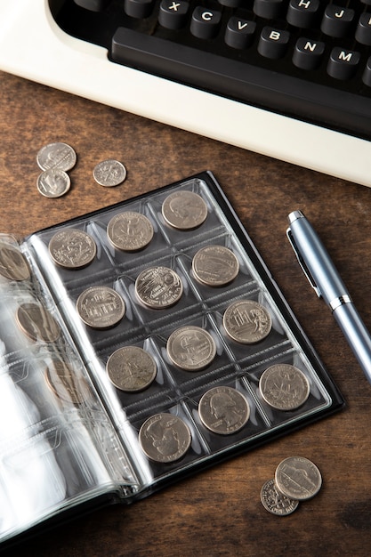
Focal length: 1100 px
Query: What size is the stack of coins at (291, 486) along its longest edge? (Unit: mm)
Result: 30 mm
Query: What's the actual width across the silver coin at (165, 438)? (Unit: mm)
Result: 24 mm
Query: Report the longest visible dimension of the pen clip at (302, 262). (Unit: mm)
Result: 38 mm
